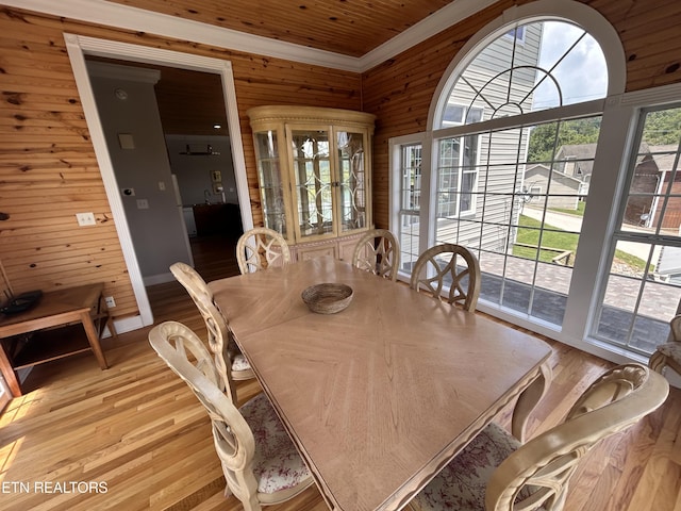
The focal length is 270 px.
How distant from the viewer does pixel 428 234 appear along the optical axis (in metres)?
3.17

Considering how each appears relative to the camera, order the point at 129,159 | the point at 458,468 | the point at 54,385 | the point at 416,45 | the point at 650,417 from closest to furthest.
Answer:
1. the point at 458,468
2. the point at 650,417
3. the point at 54,385
4. the point at 416,45
5. the point at 129,159

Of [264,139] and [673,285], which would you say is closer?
[673,285]

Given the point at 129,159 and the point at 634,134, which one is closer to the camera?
the point at 634,134

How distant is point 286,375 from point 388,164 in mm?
3034

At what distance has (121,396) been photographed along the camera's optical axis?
190 cm

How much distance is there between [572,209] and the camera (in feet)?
6.98

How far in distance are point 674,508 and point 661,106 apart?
6.86ft

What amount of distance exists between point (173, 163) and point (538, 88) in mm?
8145

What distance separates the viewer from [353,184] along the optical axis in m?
3.31

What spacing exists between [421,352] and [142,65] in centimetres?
431

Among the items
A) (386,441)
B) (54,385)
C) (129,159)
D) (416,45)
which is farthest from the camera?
(129,159)

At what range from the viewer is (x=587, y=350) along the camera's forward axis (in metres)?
2.12

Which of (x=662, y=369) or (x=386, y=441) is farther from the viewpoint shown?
(x=662, y=369)

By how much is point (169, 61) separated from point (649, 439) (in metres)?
4.33

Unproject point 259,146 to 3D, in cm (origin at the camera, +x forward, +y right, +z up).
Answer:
(289, -86, 115)

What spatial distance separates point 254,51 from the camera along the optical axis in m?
2.82

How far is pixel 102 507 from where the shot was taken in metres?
1.25

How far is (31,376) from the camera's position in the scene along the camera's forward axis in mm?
2137

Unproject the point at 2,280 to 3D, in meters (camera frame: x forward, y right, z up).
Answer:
(2.16, -2.65, -0.20)

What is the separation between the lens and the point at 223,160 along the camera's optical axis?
8.15 metres

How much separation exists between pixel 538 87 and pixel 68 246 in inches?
162

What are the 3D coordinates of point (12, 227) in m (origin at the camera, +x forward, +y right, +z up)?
(2.19, -2.62, 0.22)
